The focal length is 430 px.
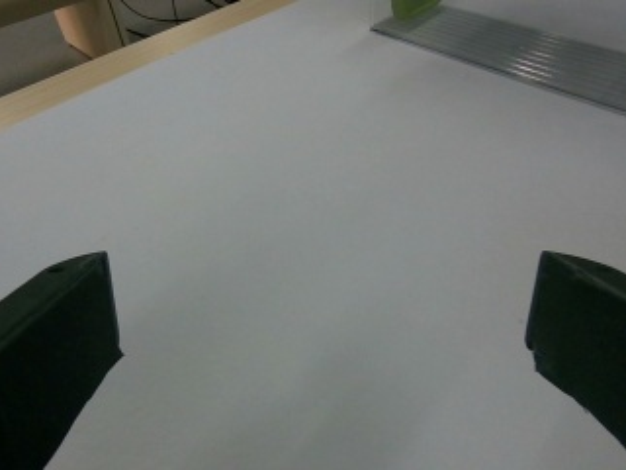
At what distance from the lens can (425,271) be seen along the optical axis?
22.9 cm

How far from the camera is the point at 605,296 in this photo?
79mm

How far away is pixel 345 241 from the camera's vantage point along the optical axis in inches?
9.48

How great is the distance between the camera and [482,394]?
186 mm

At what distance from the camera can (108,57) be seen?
419 millimetres

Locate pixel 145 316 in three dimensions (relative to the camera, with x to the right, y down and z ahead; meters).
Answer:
(-0.083, 0.040, 0.206)

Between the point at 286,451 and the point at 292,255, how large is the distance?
10.0 cm

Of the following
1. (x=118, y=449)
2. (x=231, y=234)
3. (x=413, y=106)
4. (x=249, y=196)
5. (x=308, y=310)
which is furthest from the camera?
(x=413, y=106)

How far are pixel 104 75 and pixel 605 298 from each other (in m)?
0.435

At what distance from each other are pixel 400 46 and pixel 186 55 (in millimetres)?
197

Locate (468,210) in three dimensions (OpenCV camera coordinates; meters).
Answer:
(0.092, -0.015, 0.259)

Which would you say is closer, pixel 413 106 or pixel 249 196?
pixel 249 196

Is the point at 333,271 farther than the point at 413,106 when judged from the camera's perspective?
No

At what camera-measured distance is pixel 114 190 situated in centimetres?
26.4

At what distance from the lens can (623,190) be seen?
0.272 meters

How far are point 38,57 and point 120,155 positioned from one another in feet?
6.069

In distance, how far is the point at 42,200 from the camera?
25.7cm

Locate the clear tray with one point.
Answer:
(548, 53)
